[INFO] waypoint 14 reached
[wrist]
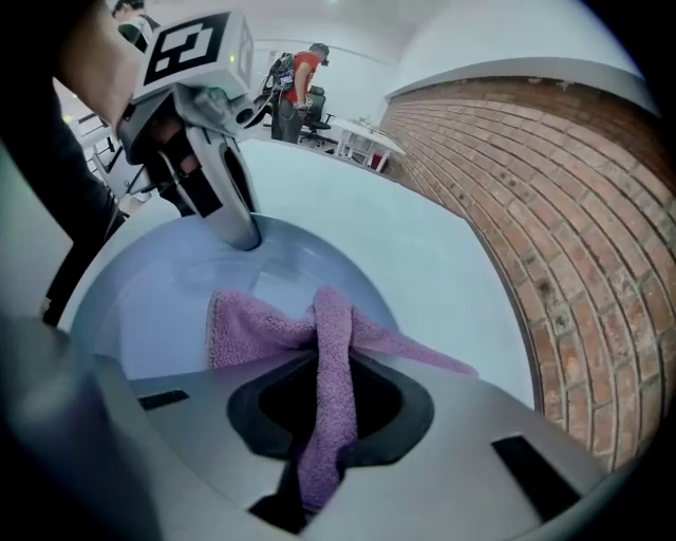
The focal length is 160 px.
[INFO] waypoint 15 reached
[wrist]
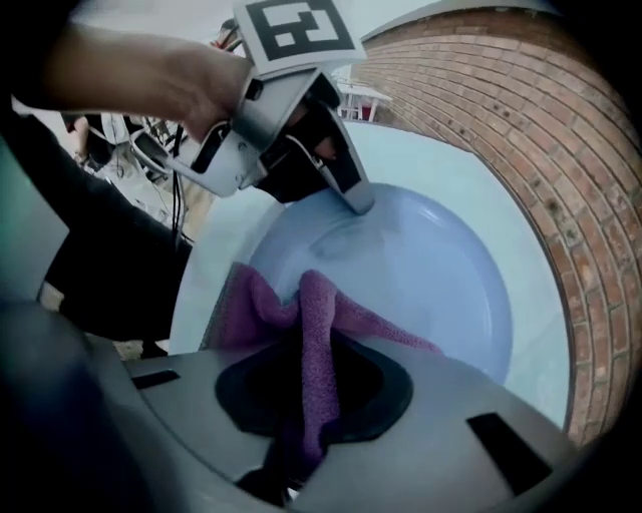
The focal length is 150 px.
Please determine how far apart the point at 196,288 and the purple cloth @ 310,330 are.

About 122 mm

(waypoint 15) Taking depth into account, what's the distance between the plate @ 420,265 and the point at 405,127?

About 1251 mm

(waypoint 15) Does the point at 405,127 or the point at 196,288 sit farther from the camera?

The point at 405,127

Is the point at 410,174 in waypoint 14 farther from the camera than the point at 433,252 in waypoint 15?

Yes

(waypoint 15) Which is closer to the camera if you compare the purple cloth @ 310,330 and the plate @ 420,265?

The purple cloth

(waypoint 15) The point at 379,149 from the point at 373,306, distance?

About 307 mm

